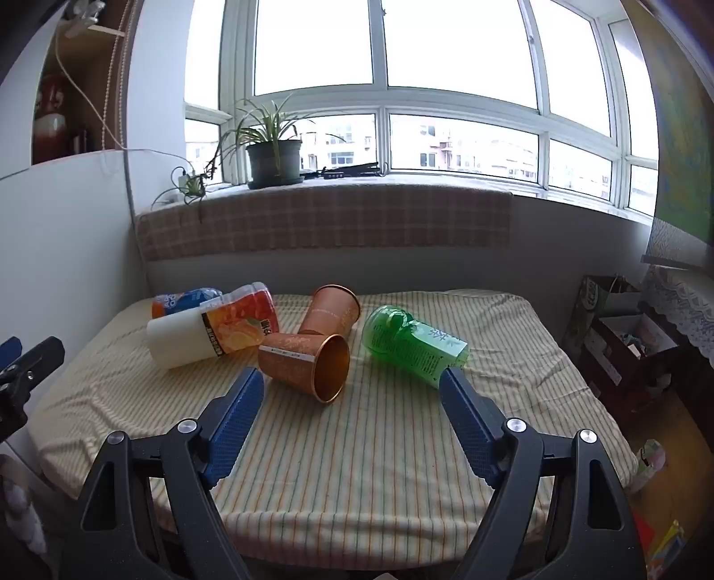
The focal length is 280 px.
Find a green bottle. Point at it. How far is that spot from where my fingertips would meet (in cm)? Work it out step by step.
Where the fingertips would meet: pixel (354, 372), depth ≈ 12.9 cm
Green bottle: pixel (415, 348), depth ≈ 27.9 cm
Ahead = object depth − fingertip depth = 27.9 − 12.9 = 15.0 cm
Right of the fingertips ≈ 6.5 cm
Down from the fingertips ≈ 1.7 cm
Straight-line distance = √(ahead² + right² + down²) = √(15.0² + 6.5² + 1.7²) = 16.4 cm
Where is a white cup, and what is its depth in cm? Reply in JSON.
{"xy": [178, 339], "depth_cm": 29.7}
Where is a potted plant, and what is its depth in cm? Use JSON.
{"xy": [274, 156], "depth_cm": 57.2}
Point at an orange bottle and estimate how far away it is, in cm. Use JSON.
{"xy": [241, 325], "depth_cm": 32.2}
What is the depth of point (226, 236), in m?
0.56
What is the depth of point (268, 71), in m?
0.95
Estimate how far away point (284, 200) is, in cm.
52.8
